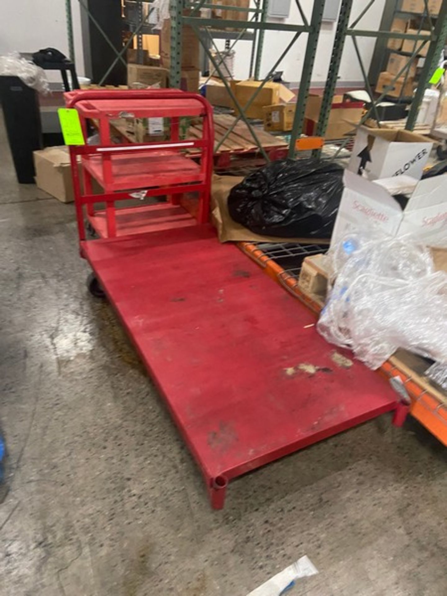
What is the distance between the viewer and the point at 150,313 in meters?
1.81

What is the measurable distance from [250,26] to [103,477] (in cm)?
257

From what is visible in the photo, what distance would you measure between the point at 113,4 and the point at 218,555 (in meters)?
5.57

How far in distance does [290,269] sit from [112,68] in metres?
3.63

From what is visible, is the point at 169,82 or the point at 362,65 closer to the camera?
the point at 169,82

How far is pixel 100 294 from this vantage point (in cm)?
230

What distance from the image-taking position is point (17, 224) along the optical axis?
2992 mm

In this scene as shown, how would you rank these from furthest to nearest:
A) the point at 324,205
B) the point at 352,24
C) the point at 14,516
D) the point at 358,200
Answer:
1. the point at 352,24
2. the point at 324,205
3. the point at 358,200
4. the point at 14,516

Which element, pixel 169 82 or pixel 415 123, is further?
pixel 415 123

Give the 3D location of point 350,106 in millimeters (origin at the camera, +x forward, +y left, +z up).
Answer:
(4148, -1195, 1807)

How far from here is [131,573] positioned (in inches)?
48.3

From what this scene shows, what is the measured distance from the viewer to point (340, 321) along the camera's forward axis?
1687 mm

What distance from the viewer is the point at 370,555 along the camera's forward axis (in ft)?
4.28

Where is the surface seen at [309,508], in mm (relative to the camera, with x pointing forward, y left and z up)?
(1412, -274, -675)

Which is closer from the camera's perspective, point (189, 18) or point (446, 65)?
point (189, 18)

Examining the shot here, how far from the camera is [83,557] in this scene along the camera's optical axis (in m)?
1.25

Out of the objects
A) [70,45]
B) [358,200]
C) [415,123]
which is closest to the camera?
[358,200]

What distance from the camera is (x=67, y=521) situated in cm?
133

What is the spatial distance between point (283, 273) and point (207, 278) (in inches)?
14.2

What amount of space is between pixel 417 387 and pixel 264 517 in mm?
662

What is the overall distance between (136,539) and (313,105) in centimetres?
382

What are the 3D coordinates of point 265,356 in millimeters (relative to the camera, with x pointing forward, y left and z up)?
(1641, -157, -217)

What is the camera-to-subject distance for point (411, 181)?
74.5 inches
